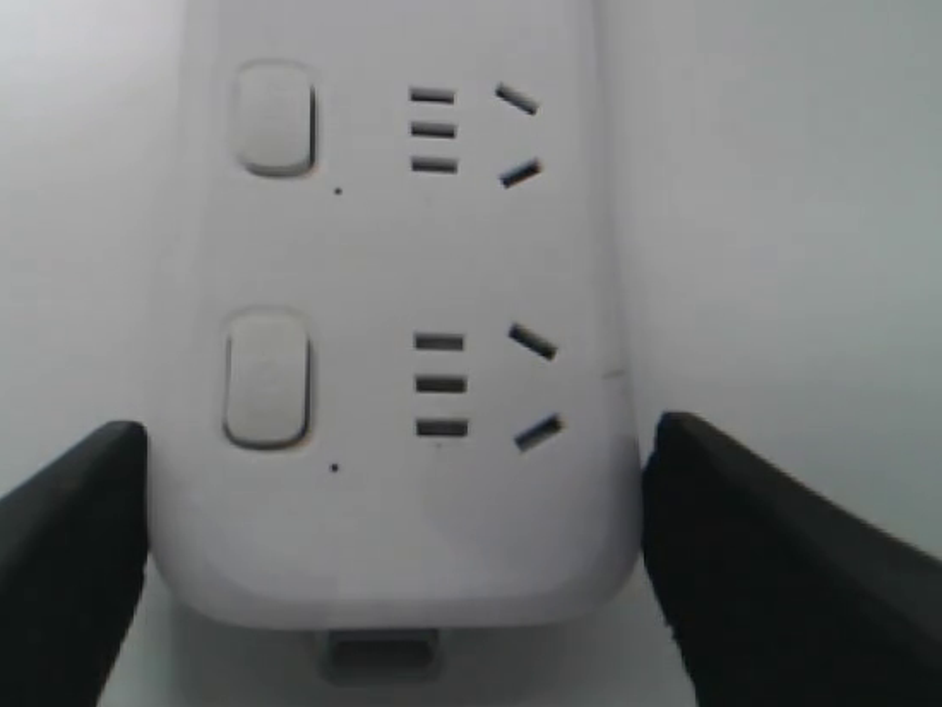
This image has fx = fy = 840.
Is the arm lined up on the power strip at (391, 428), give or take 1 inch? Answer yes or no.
Yes.
